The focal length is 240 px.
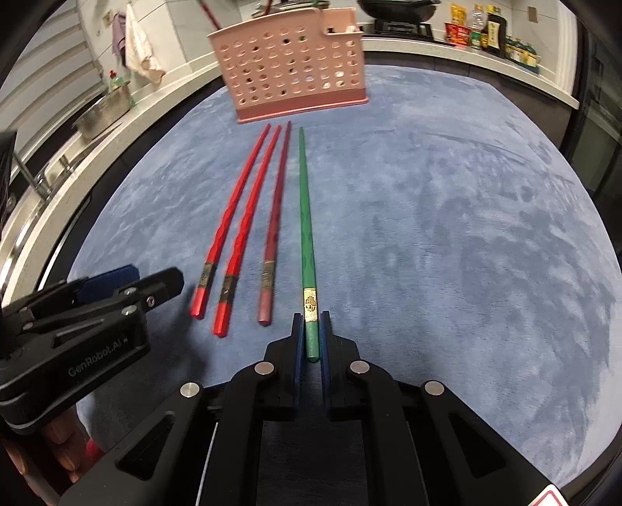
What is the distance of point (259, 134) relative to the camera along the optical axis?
0.852 feet

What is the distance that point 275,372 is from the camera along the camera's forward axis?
7.2cm

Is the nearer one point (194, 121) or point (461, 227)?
point (461, 227)

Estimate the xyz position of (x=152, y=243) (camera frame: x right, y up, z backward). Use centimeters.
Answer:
(-15.1, 1.7, -19.1)

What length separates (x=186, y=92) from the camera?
0.457 meters

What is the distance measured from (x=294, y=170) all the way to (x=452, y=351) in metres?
0.186

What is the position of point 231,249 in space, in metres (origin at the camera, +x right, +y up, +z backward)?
(-0.059, 0.009, -0.168)

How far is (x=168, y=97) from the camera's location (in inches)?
16.01

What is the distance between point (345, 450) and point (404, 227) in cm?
13.8

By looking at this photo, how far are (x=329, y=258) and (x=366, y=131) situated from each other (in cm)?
16.4

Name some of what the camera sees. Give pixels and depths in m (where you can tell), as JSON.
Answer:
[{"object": "wok", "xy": [396, 5]}, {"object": "dark red chopstick", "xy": [276, 210], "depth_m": 0.176}, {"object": "green chopstick", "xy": [305, 217], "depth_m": 0.170}, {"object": "pink perforated basket", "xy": [292, 74], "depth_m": 0.232}]

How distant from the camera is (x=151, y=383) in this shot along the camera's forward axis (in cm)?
12.1

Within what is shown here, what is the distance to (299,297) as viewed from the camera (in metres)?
0.140

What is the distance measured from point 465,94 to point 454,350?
0.425 m

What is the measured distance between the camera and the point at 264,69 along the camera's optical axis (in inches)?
8.80

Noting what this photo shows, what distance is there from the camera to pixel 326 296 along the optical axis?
0.450 feet

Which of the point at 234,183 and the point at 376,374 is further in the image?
the point at 234,183

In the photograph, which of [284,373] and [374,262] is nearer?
[284,373]
